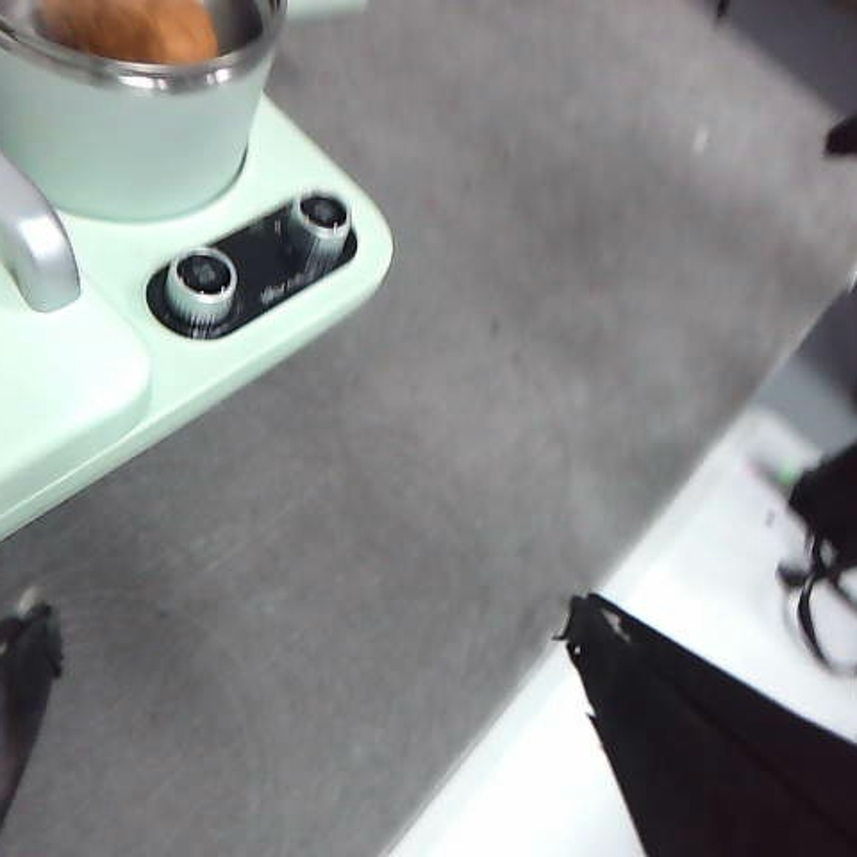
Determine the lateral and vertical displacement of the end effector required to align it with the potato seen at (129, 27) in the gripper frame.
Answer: The gripper should go 3.5 inches left and 4.5 inches up.
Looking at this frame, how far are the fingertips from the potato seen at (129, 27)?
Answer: Close to 13.8 inches.
